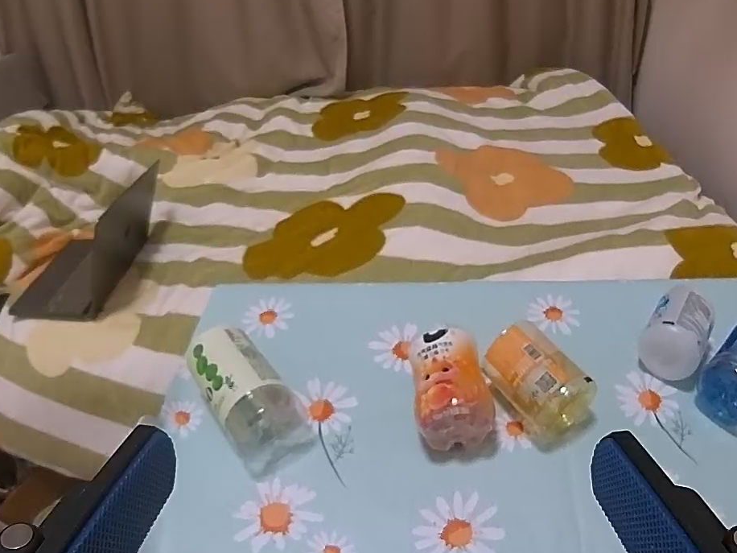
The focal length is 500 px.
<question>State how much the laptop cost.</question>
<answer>Can't tell from the photo</answer>
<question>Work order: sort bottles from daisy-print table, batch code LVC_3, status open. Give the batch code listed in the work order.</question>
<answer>The batch code is LVC_3.</answer>
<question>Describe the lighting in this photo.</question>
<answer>Soft, somewhat dim indoor light</answer>
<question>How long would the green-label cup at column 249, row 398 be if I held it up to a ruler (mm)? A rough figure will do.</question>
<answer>121 mm</answer>
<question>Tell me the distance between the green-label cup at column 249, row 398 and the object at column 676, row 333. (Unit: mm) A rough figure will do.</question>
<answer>349 mm</answer>
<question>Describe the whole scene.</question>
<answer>Several plastic bottles lie on a light blue surface patterned with daisies. Behind it is a bed with a green and white striped, flowered cover and an open laptop on it, with brown curtains in the background. Two dark gripper fingers with blue pads show at the bottom corners.</answer>
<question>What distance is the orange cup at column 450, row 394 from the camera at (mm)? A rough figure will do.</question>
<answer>343 mm</answer>
